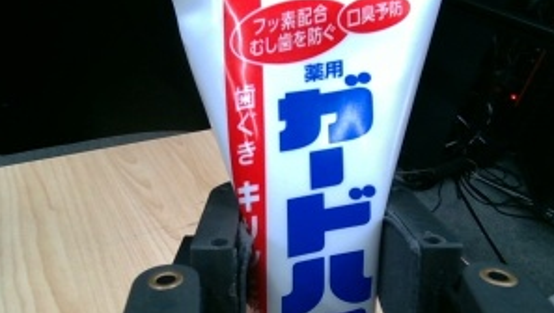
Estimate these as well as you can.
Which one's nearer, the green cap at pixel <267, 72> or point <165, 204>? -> not in this picture
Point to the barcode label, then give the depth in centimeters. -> not in the image
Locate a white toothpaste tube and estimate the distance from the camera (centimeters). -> <316, 181>, 8.0 cm
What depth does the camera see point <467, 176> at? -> approx. 167.8 cm
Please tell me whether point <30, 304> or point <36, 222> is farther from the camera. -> point <36, 222>
